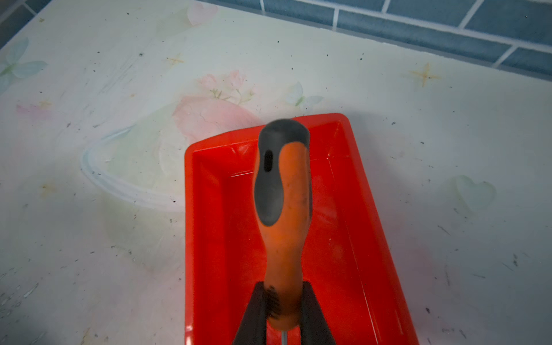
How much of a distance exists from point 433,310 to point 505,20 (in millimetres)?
293

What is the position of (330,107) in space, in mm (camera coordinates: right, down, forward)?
(64, -76, 236)

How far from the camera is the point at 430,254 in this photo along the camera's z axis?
0.560 ft

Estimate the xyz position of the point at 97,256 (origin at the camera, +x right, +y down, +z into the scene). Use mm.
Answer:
(-186, 79, 200)

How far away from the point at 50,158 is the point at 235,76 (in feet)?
0.856

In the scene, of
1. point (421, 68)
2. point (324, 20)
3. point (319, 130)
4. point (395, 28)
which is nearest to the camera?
point (319, 130)

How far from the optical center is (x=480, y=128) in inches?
8.06

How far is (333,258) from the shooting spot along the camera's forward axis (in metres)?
0.174

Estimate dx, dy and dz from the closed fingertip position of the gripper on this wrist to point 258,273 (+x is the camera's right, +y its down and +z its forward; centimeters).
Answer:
(-1.6, 3.5, 8.2)

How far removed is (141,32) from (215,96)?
0.659ft

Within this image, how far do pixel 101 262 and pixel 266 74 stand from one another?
27.7cm

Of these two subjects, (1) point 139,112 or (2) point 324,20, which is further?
(2) point 324,20

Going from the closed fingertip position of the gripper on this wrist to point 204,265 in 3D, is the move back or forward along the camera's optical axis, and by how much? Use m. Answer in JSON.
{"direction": "forward", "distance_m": 0.049}

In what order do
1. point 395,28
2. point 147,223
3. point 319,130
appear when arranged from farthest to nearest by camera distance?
point 395,28 > point 147,223 > point 319,130

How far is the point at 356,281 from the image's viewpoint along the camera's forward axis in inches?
6.56

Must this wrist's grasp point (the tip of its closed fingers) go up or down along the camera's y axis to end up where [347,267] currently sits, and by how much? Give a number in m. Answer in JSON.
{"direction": "down", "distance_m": 0.027}

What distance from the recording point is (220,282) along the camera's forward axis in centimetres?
16.4

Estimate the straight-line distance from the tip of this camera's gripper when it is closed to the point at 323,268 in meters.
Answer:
0.093

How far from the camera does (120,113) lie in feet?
0.869

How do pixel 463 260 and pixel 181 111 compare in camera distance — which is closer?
pixel 463 260

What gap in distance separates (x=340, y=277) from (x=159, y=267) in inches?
6.81

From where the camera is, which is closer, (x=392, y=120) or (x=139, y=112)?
(x=392, y=120)

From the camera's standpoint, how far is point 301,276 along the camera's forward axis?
75 mm

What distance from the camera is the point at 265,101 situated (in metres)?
0.249

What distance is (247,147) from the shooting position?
167mm

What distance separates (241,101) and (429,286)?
0.869 feet

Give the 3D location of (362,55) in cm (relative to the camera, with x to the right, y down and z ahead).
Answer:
(11.2, -14.6, 25.5)
